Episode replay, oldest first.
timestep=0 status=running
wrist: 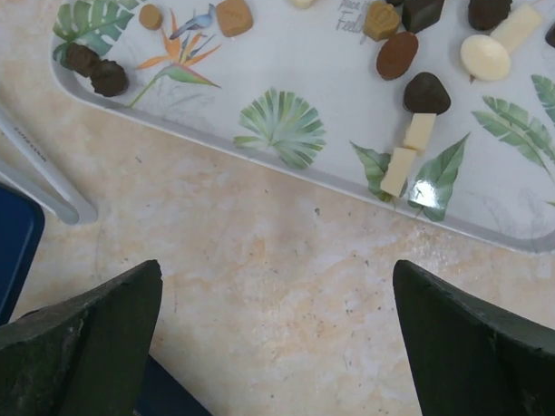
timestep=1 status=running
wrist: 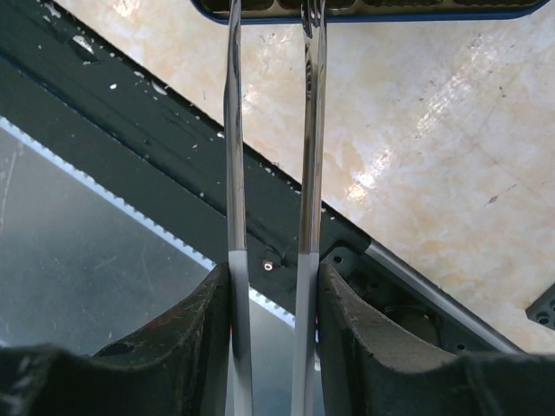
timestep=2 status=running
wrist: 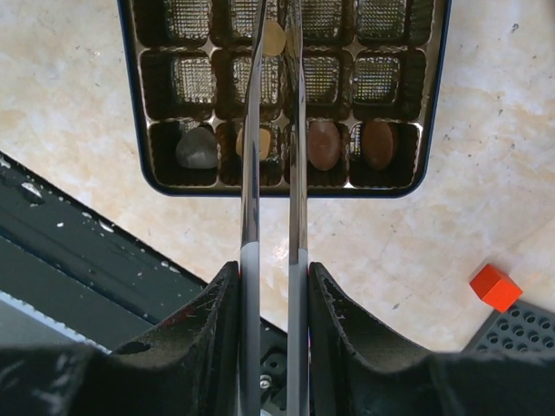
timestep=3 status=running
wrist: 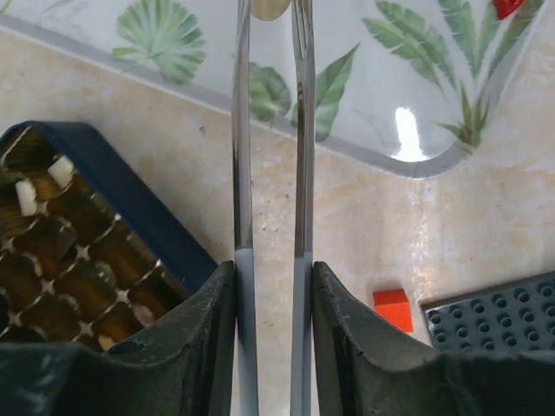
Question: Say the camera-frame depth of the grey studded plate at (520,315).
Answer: 285 mm

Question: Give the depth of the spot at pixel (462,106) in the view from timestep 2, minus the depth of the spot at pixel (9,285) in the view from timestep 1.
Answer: -191 mm

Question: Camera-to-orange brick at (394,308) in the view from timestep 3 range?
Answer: 284 mm

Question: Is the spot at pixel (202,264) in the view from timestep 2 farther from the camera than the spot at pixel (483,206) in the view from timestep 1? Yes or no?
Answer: Yes

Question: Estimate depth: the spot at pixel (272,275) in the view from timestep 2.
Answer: 347 mm

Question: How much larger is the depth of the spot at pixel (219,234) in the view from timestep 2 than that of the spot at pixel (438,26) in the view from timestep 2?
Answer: 116 mm

